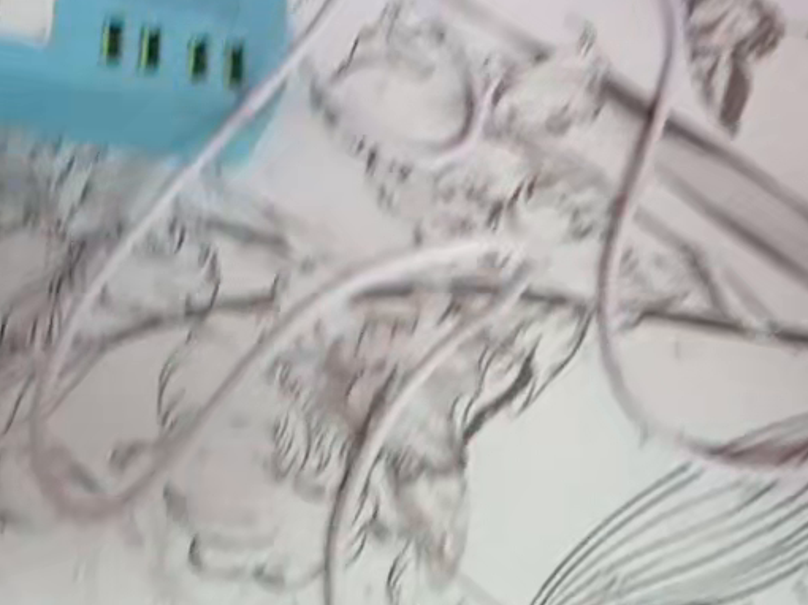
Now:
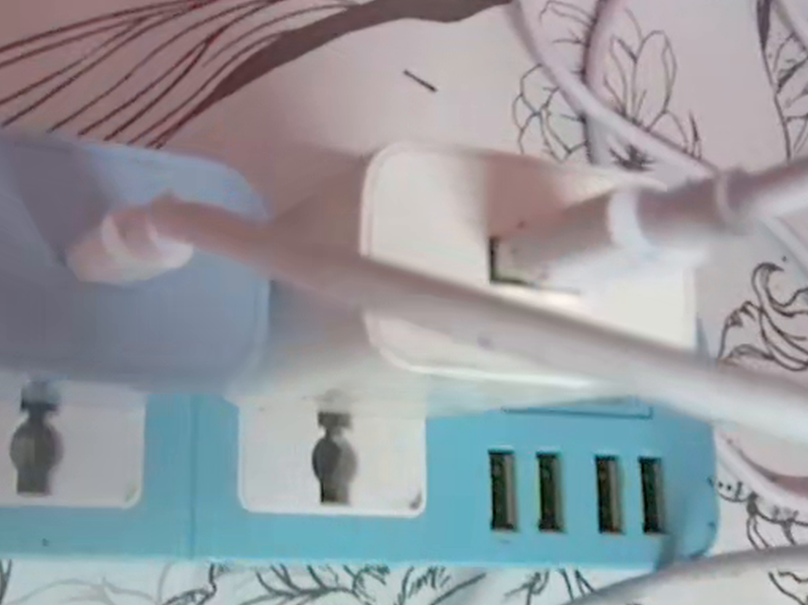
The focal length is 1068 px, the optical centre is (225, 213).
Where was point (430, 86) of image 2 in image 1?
out of view
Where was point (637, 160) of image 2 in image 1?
out of view
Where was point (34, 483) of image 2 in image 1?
out of view
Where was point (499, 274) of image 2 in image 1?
out of view
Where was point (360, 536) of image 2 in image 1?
out of view
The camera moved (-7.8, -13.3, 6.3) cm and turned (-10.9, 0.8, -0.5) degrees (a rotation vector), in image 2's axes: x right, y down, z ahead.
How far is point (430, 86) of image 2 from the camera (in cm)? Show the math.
Match in image 1: out of view, so can't triangulate
Depth ≈ 23.3 cm
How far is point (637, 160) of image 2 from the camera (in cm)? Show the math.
Match in image 1: out of view, so can't triangulate
Depth ≈ 24.6 cm
